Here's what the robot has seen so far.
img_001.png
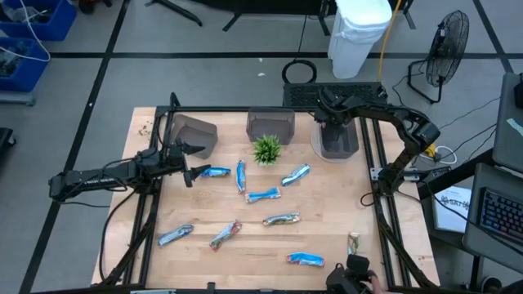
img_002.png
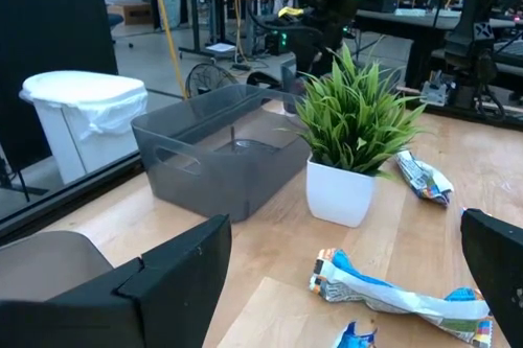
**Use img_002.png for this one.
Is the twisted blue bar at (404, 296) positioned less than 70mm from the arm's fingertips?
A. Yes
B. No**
B

